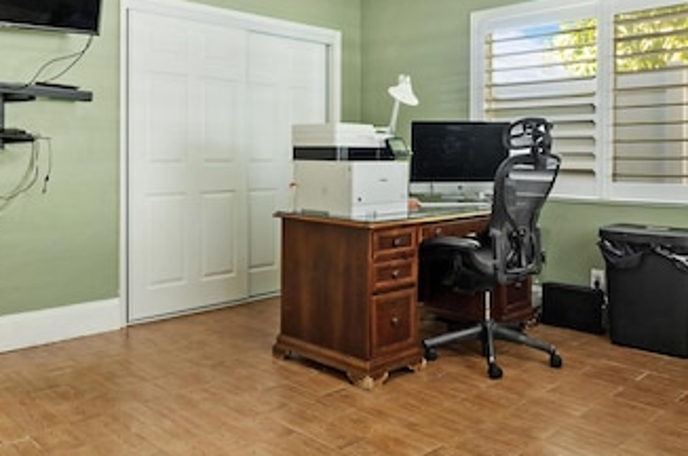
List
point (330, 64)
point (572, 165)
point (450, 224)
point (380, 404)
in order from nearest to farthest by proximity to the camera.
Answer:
point (380, 404) < point (450, 224) < point (572, 165) < point (330, 64)

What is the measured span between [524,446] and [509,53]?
2844mm

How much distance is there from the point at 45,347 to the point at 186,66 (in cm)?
199

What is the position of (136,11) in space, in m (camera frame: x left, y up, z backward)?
(1.33, 1.39, -4.04)

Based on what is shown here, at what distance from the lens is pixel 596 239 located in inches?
163

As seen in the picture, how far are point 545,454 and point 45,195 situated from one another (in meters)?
2.99

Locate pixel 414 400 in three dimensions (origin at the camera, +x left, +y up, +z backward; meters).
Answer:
(-0.32, -0.77, -2.98)

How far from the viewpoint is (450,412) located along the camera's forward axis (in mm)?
2838

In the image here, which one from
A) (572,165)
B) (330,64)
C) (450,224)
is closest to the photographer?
(450,224)

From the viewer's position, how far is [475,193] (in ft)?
13.7

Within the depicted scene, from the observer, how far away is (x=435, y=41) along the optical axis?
4.89 meters

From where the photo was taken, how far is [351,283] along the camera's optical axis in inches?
125

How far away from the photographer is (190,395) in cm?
302

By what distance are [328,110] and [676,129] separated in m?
2.64

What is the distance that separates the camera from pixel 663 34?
3.74m

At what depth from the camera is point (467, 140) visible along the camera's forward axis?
4.10 m

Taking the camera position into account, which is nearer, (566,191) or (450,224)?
(450,224)

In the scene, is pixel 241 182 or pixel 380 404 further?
pixel 241 182

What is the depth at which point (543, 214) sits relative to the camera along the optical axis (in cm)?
434

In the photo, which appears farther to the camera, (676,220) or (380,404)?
(676,220)

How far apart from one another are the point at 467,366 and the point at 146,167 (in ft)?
7.77

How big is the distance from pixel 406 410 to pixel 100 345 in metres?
1.93

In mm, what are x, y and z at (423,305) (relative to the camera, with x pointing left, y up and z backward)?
(-532, -507, -4398)
